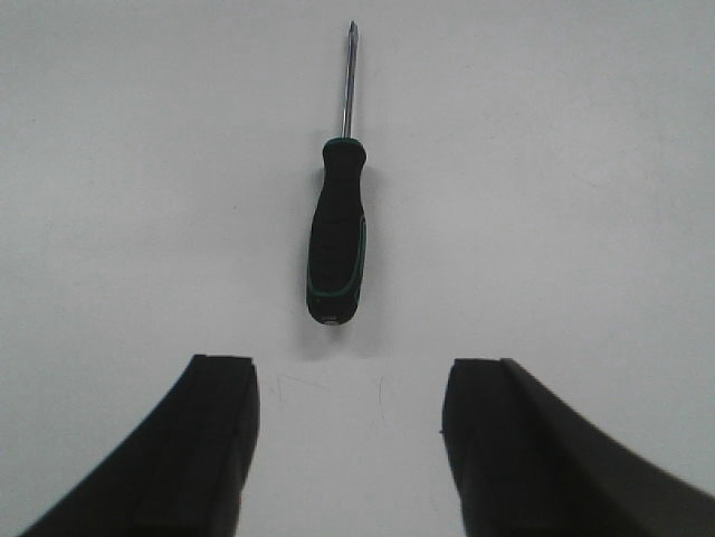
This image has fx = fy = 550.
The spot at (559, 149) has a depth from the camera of 33.1 centimeters.
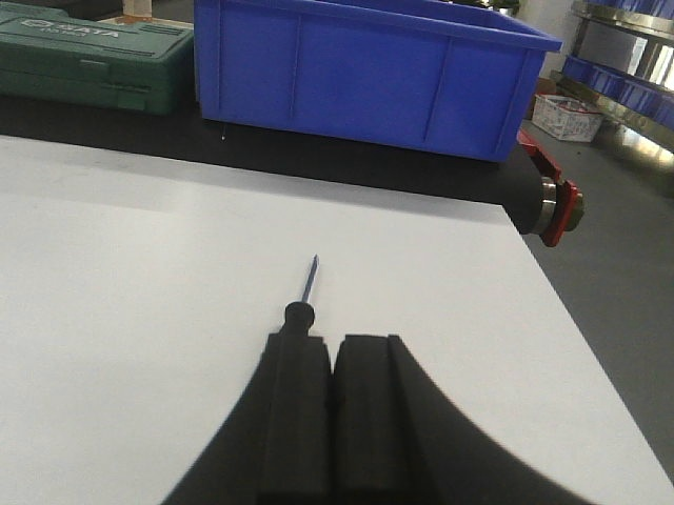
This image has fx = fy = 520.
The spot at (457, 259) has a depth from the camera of 57.1 centimeters.
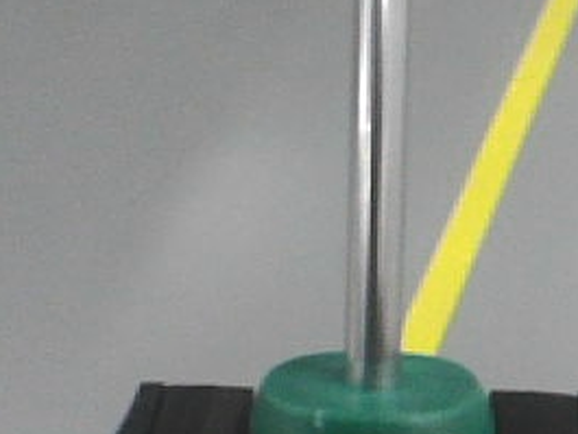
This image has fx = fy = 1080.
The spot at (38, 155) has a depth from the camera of 172.9 centimeters.
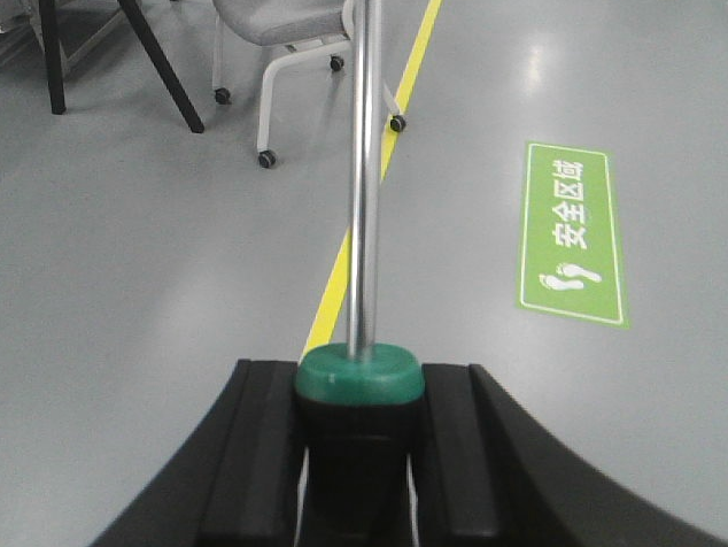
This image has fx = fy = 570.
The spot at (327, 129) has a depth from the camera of 206.5 centimeters.
